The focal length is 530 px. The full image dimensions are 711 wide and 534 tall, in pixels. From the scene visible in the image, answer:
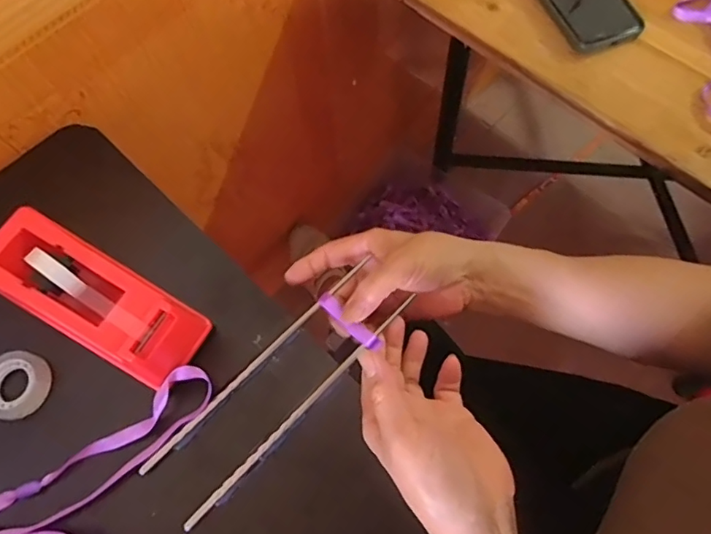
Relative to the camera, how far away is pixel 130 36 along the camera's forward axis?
514 mm

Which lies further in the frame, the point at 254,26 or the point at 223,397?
the point at 254,26

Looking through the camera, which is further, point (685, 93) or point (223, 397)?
point (685, 93)

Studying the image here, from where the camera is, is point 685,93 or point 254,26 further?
point 254,26

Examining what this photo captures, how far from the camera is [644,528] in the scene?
307 millimetres

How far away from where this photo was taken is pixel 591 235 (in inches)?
52.86

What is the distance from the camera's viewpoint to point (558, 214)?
1344 mm

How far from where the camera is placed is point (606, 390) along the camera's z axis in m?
0.605

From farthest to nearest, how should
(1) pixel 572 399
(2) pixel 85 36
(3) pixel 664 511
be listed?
1. (1) pixel 572 399
2. (2) pixel 85 36
3. (3) pixel 664 511

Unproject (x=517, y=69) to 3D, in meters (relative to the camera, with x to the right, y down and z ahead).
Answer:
(0.161, -0.197, 0.526)

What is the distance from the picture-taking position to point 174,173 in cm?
67.7

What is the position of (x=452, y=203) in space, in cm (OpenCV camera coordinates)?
(21.7, -14.3, 119.5)

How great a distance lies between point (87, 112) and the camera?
525 mm

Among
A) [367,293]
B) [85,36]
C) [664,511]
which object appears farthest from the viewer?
[85,36]

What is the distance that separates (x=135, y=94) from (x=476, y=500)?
50.0cm

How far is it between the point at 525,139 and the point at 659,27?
2.917 feet

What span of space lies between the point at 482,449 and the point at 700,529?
0.383 ft

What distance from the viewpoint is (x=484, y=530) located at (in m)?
0.301

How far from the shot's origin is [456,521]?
0.297 meters

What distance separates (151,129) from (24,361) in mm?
301

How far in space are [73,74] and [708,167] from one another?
583mm

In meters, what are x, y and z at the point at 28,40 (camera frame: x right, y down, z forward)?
(-0.277, -0.191, 0.449)

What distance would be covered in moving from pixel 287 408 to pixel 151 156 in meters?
0.385
